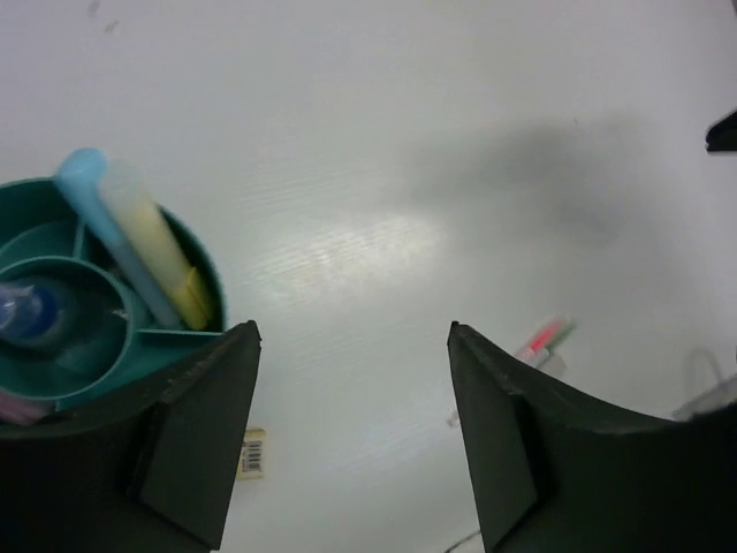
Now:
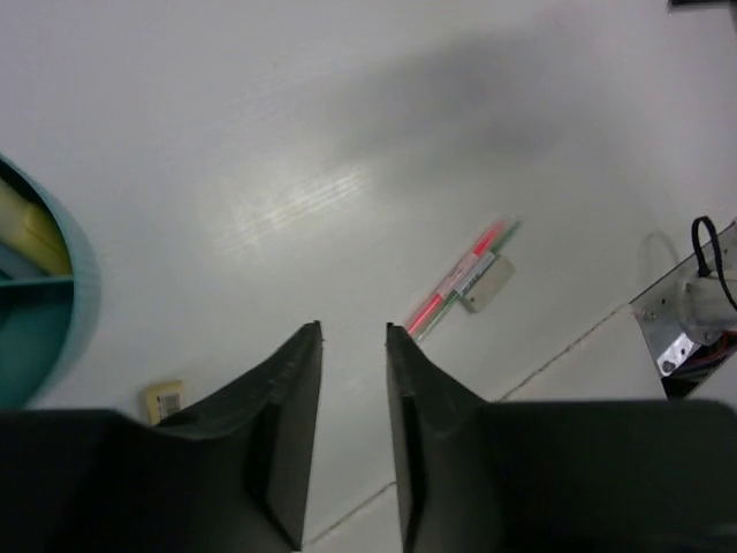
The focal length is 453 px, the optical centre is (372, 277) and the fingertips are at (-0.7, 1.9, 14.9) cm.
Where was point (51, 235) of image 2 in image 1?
[203, 295]
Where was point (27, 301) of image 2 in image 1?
[162, 345]
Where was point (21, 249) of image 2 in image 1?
[176, 303]
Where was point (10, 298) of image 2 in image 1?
[152, 341]
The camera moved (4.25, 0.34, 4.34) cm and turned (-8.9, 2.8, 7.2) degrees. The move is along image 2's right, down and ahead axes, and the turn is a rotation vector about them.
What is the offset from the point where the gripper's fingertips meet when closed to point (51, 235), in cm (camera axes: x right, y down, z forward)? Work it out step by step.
Same point in image 1: (203, 295)
Lens distortion: small
Corrected for the turn = (203, 295) rotated by (8.9, -2.8, -7.2) degrees = (176, 247)
Parallax in x = 176 - 51 = 125 px
Pixels from centre = 176 - 372 = -196 px
Depth = (focal length * move right - pixels from centre * move ahead) / parallax = (453 * 4.25 - (-196) * 4.34) / 125 = (1925.25 - (-850.64)) / 125 = 2775.89 / 125 = 22.2 cm
Right of the camera: about -16.0 cm
Down from the camera: about -2.1 cm
Offset = (right, down, depth) - fingertips = (-16.0, -2.1, 22.2) - (-0.7, 1.9, 14.9) = (-15.3, -4.0, 7.3) cm
Between the fingers? no
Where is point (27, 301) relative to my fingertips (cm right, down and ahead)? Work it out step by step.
Same point in image 1: (162, 345)
Lens distortion: small
Corrected for the turn = (162, 345) rotated by (8.9, -2.8, -7.2) degrees = (144, 302)
Parallax in x = 144 - 27 = 117 px
Pixels from centre = 144 - 372 = -228 px
Depth = (focal length * move right - pixels from centre * move ahead) / parallax = (453 * 4.25 - (-228) * 4.34) / 117 = (1925.25 - (-989.52)) / 117 = 2914.77 / 117 = 24.9 cm
Right of the camera: about -19.3 cm
Down from the camera: about 1.3 cm
Offset = (right, down, depth) - fingertips = (-19.3, 1.3, 24.9) - (-0.7, 1.9, 14.9) = (-18.6, -0.6, 10.0) cm
Between the fingers? no
